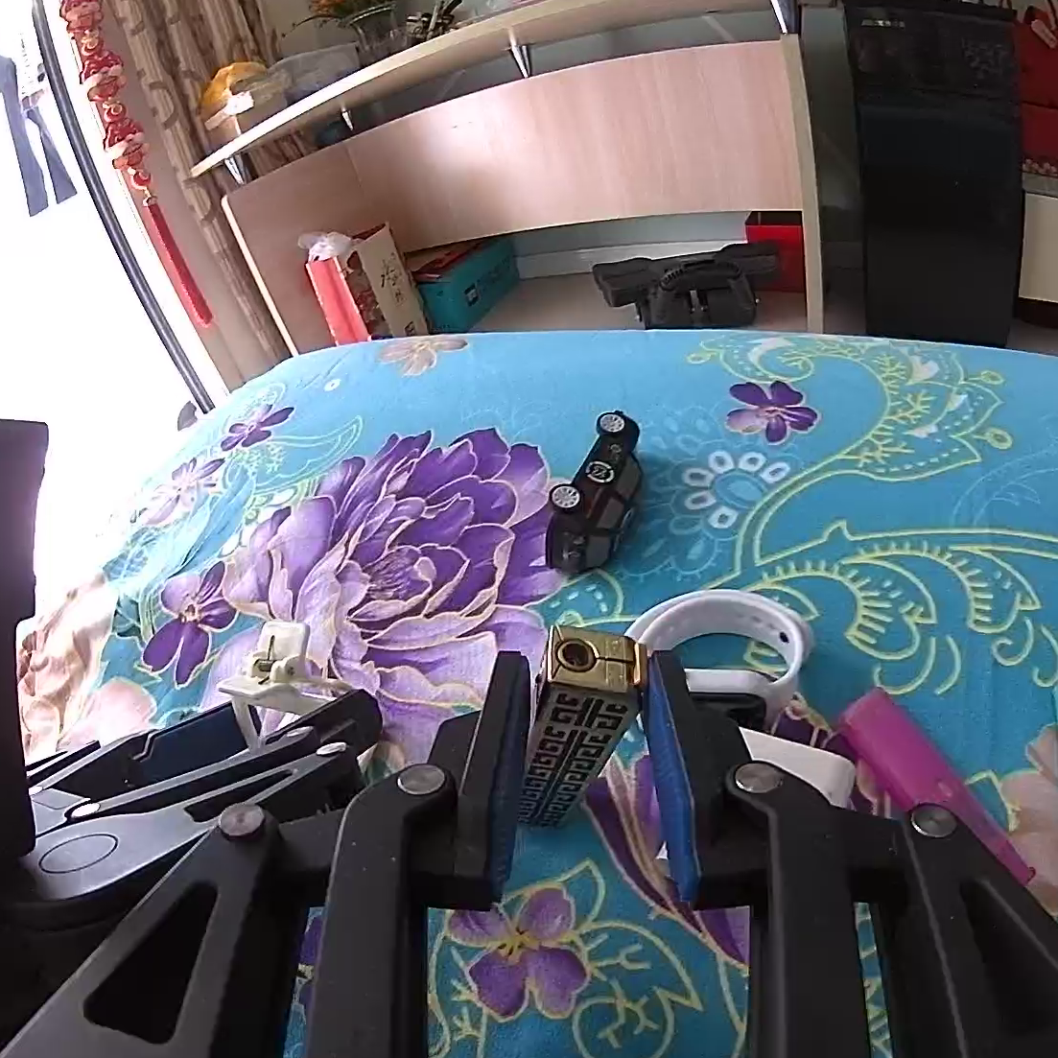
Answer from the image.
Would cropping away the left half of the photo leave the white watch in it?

yes

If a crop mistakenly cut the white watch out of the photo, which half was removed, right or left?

right

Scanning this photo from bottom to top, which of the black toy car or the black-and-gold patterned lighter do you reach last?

the black toy car

